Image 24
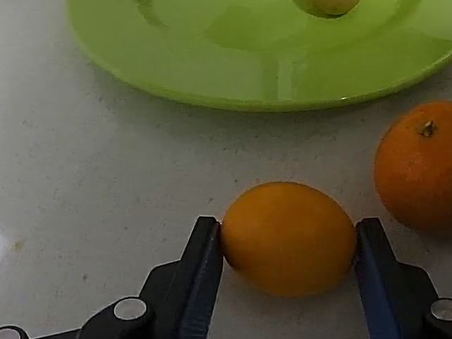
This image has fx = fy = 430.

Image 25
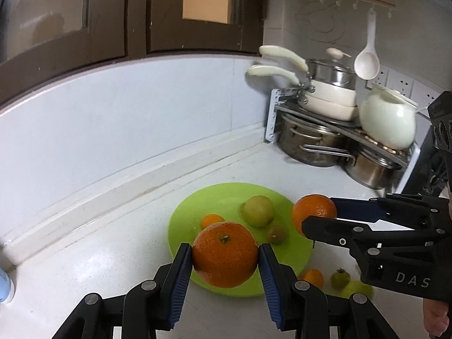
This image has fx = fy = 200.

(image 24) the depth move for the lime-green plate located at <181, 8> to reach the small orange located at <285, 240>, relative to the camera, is closer
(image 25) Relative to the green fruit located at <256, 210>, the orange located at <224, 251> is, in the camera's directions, 5 cm to the left, 1 cm down and 19 cm back.
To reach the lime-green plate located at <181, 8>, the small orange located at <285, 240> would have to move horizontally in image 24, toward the left.
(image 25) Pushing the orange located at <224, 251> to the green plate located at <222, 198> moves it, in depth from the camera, farther
